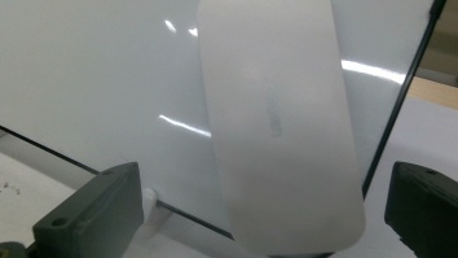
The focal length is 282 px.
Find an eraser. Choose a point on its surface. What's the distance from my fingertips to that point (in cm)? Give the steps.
Where the fingertips would meet: pixel (261, 171), depth ≈ 11.2 cm
Eraser: pixel (282, 130), depth ≈ 12.7 cm
Ahead = object depth − fingertip depth = 12.7 − 11.2 = 1.5 cm
Right of the fingertips ≈ 1.1 cm
Down from the fingertips ≈ -1.8 cm
Total distance = √(ahead² + right² + down²) = √(1.5² + 1.1² + (-1.8)²) = 2.6 cm
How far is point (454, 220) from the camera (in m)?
0.069
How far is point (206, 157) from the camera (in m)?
0.159
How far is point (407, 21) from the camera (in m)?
0.128
